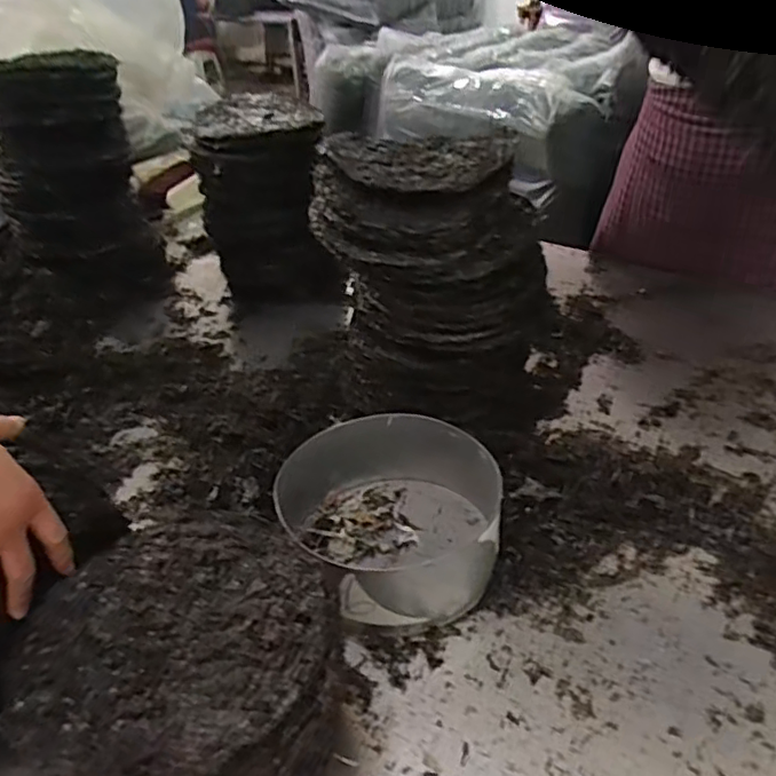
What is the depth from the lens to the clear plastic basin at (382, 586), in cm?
64.2
